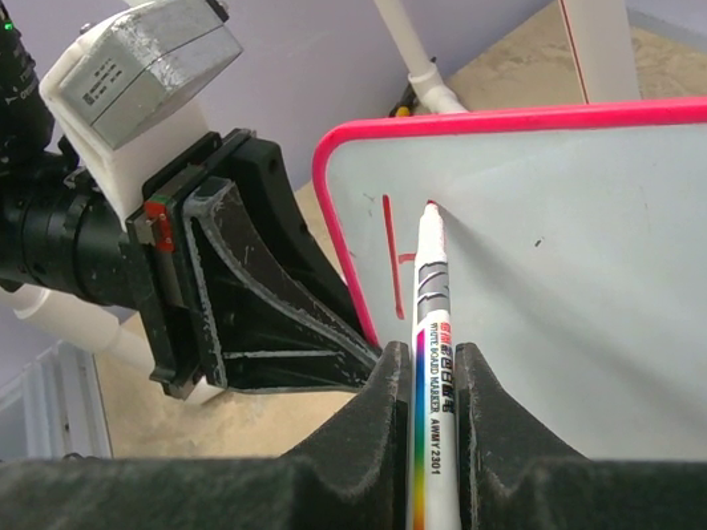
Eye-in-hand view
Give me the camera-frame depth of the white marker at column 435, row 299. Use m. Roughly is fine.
The depth is 0.15 metres.

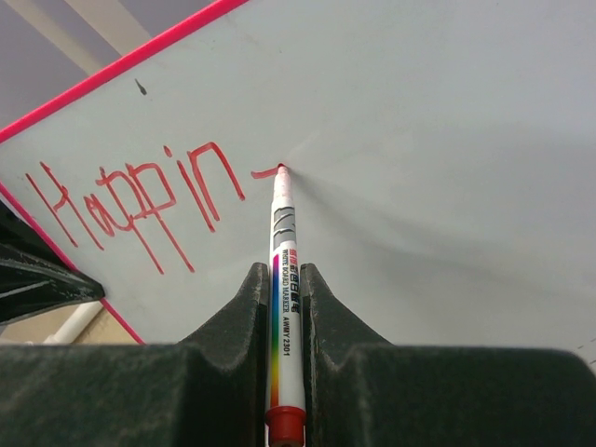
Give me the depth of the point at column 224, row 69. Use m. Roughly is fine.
The depth is 0.18 metres.

